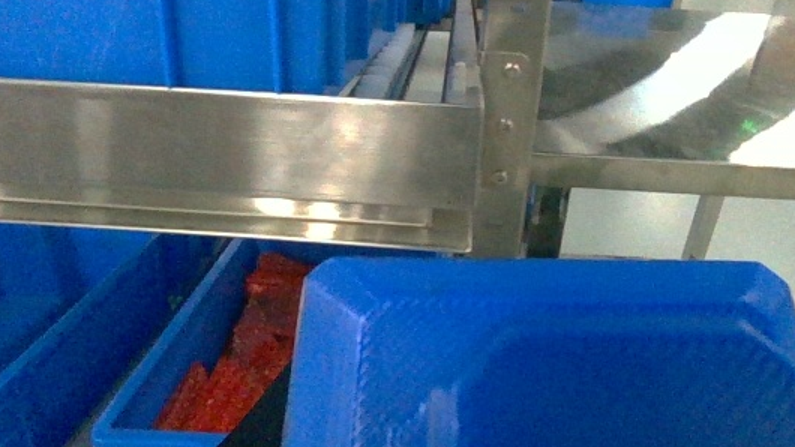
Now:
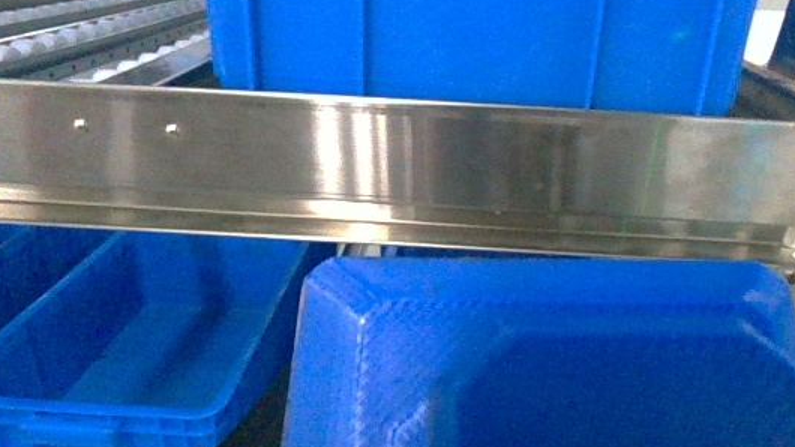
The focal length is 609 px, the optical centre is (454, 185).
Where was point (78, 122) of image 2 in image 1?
out of view
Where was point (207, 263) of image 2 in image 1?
[63, 256]
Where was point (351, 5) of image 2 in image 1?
out of view
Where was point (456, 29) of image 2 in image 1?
[33, 5]
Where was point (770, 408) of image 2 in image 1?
on the gripper
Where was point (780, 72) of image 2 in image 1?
[478, 55]
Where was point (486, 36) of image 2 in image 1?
[63, 13]
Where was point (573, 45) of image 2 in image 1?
[148, 21]
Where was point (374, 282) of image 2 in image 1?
on the gripper
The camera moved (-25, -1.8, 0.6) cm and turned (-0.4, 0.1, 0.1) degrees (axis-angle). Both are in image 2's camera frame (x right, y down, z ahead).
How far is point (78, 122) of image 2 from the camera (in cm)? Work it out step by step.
Match in image 1: out of view, so can't triangulate
Depth ≈ 36.6 cm
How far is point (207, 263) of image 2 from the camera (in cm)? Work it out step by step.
Match in image 1: (63, 256)
Lens distortion: small
With the camera's turn undone = (63, 256) rotated by (0.4, -0.1, -0.1) degrees = (62, 252)
Shift in x = 62 - 207 = -145 px
Pixels from centre = 62 - 454 = -392 px
Depth = (focal length · move right - pixels from centre · move ahead) / shift = (609 · (-25) - (-392) · 0.6) / (-145) = (-15225 - (-235.2)) / (-145) = -14989.8 / (-145) = 103.4 cm
